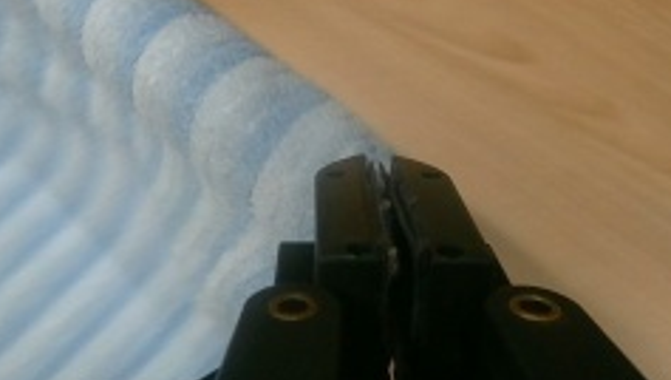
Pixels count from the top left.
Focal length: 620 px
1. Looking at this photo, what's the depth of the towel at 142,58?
approx. 186 mm
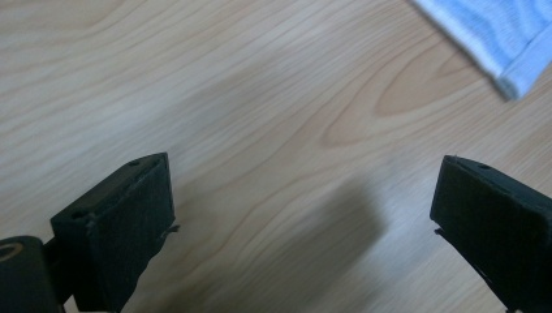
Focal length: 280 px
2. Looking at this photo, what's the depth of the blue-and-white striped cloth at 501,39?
approx. 139 mm
